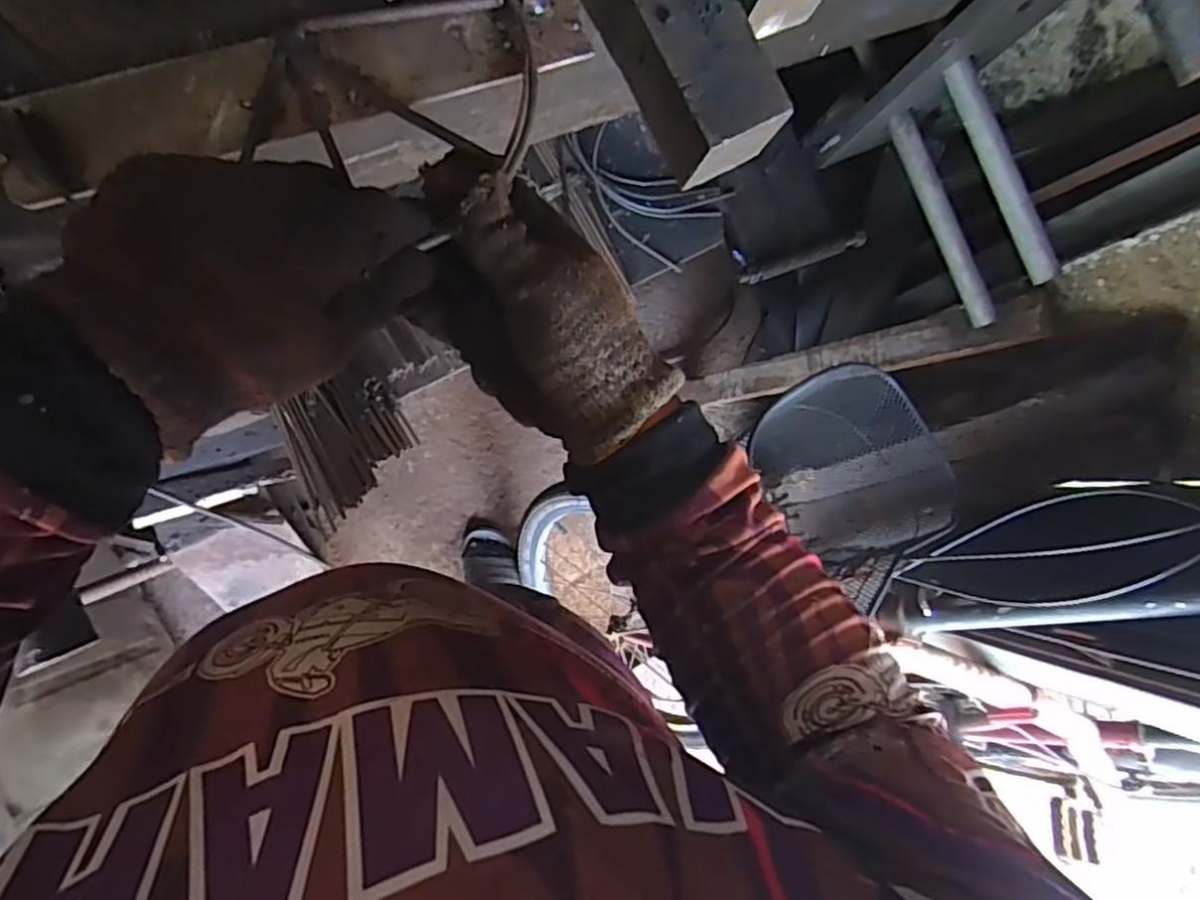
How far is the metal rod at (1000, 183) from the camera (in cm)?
69.1
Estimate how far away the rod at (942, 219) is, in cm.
78.3
